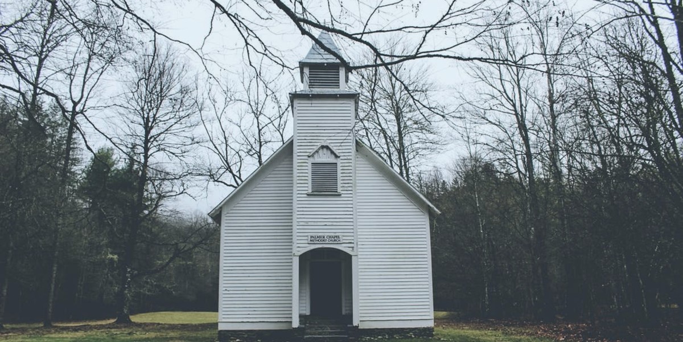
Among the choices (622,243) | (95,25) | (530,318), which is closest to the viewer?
(95,25)

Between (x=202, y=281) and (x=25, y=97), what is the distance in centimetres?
4363

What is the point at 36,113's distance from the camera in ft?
24.9

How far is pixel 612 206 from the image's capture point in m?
17.2

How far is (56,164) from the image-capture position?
18.2 meters

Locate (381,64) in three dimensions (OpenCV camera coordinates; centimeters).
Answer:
(31, -83, 381)

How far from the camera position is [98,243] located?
112ft

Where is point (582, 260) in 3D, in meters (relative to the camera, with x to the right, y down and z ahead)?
(10.81, 4.02, 21.97)

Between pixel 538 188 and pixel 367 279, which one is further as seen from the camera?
pixel 538 188

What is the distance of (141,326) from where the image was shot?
23891 millimetres

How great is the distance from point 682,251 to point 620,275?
889 centimetres

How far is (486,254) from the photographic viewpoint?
29.2m

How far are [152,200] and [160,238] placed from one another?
1242cm

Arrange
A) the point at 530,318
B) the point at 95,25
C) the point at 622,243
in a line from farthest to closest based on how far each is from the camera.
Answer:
the point at 530,318, the point at 622,243, the point at 95,25

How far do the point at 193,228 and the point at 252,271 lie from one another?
85.5 ft

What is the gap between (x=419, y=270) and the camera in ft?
57.1

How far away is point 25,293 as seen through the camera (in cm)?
3253

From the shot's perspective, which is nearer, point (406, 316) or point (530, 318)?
point (406, 316)

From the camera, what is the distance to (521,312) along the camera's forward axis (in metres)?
28.1

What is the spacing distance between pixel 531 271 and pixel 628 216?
36.6 ft

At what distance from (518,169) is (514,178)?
3.34ft

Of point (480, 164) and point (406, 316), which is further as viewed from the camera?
point (480, 164)

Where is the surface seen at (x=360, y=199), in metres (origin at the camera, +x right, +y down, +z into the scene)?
(0.69, 1.04, 17.81)
